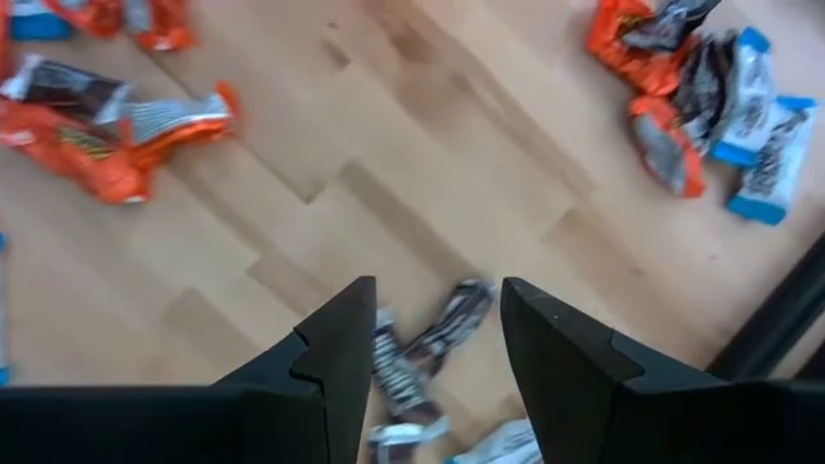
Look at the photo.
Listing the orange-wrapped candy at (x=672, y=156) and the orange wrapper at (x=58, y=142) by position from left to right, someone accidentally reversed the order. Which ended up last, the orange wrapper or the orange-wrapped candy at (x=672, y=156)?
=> The orange wrapper
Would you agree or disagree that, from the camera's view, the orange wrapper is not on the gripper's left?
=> Disagree
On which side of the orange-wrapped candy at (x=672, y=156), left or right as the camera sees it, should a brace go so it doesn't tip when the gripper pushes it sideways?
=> Right
